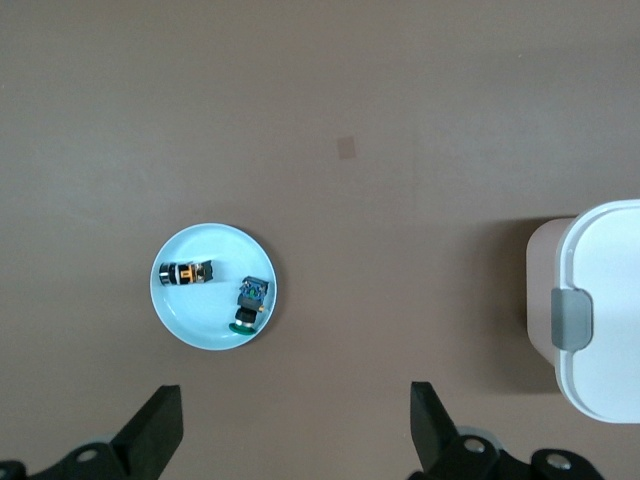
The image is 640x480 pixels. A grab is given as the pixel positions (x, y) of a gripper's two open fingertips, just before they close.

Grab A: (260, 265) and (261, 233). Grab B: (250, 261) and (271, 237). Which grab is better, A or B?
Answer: B

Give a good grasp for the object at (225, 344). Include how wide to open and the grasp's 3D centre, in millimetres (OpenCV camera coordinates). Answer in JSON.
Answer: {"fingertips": [[193, 253], [213, 286]], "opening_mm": 56, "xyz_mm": [-174, 37, 564]}

